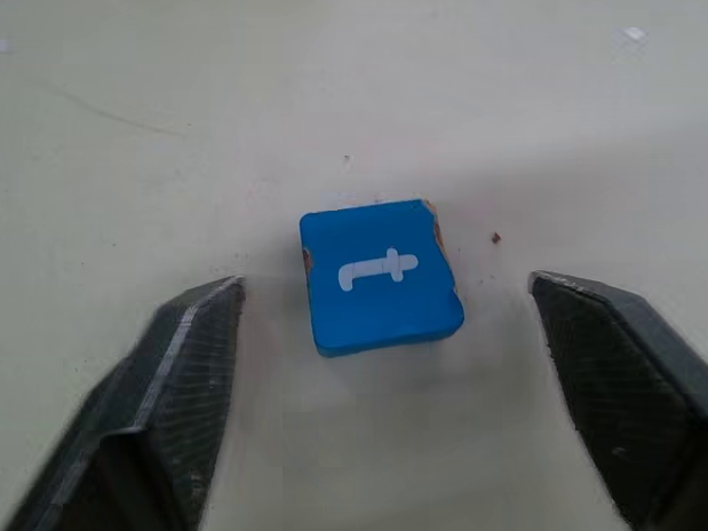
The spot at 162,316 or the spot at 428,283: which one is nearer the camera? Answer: the spot at 162,316
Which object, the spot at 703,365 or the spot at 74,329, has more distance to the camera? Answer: the spot at 74,329
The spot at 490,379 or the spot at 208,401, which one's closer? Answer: the spot at 208,401
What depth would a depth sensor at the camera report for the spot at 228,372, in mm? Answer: 88 mm
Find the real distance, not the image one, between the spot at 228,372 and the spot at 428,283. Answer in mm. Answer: 44 mm
